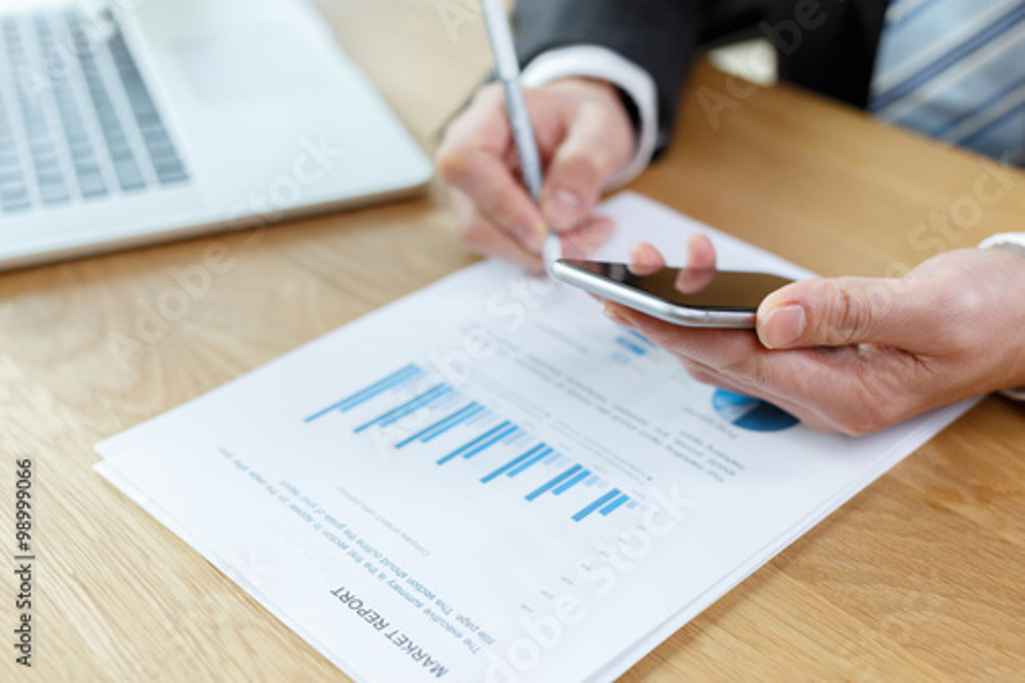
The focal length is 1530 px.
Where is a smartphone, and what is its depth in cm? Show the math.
Pixel: (675, 292)
Opposite edges: (552, 275), (788, 284)
Size in pixels = √((788 − 552)² + (284 − 275)²) = 236 px
Actual size ≈ 10.3 cm
Distance = focal length × actual size ÷ size in pixels = 1530 × 10.3 ÷ 236 = 66.8 cm
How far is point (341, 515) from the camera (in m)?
0.66
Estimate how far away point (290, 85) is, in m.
0.95
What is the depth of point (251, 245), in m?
0.84
